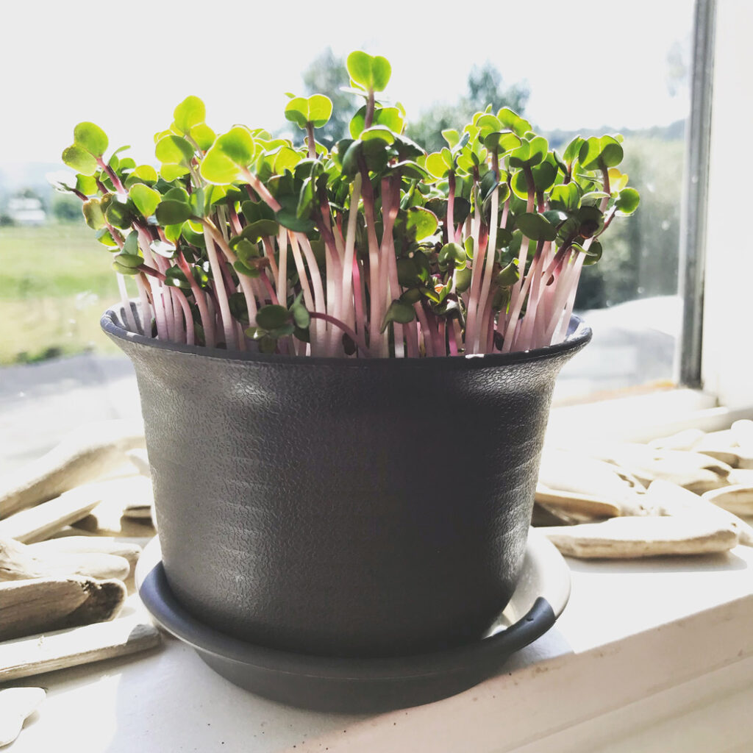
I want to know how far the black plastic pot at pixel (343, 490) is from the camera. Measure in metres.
~0.279 metres
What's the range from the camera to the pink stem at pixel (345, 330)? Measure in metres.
~0.273 metres
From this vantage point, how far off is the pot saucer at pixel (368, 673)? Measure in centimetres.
~28.5 centimetres
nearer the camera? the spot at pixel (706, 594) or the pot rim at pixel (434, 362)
The pot rim at pixel (434, 362)
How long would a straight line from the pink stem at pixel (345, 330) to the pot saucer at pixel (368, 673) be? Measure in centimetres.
~9.0 centimetres
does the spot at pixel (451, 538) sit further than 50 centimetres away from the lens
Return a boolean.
False
